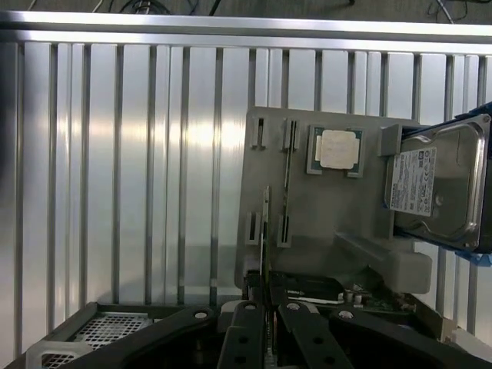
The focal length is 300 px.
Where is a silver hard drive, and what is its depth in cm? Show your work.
Pixel: (436, 176)
Opposite edges: (430, 241), (440, 125)
Size in the image = sqrt((440 - 430)^2 + (241 - 125)^2) = 116 px
Actual size ≈ 10.3 cm
Depth = focal length * actual size / size in the image = 300 * 10.3 / 116 = 26.6 cm
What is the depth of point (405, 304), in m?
0.284
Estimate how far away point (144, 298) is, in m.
0.363
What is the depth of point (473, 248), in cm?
21.6
